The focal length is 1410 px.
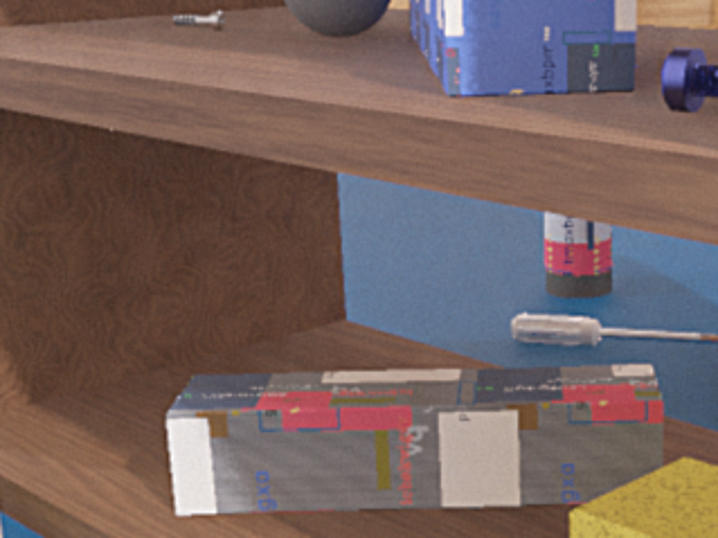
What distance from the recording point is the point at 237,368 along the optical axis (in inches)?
27.66

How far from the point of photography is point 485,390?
0.526 meters

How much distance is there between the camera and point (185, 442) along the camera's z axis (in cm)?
52.5

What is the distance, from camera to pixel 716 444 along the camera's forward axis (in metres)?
0.566

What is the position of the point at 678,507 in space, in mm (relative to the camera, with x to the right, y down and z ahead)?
(103, 78, 447)

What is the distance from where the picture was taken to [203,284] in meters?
0.715

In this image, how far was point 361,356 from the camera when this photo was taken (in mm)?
709

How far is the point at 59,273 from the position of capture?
666 millimetres

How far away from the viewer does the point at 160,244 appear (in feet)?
2.285

